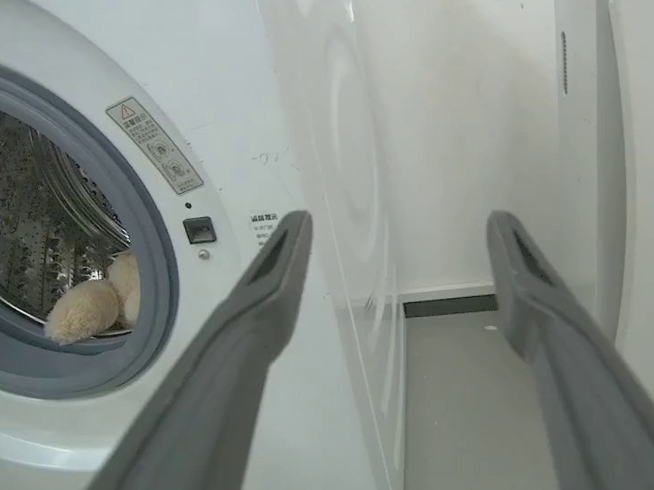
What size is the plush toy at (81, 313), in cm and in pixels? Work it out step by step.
Physical span ≈ 5.9 cm
Edge pixels: (69, 290), (92, 335)
Apparent span = √((92 − 69)² + (335 − 290)²) = 51 px
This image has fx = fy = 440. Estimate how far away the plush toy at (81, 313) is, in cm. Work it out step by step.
Distance from the camera = focal length × physical span ÷ apparent span = 440 × 5.9 ÷ 51 = 50.9 cm
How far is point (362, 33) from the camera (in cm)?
77.8
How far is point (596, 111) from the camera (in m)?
0.48
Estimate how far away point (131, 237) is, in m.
0.36
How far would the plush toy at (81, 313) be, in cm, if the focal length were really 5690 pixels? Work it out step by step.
Distance from the camera = focal length × physical span ÷ apparent span = 5690 × 5.9 ÷ 51 = 658.3 cm
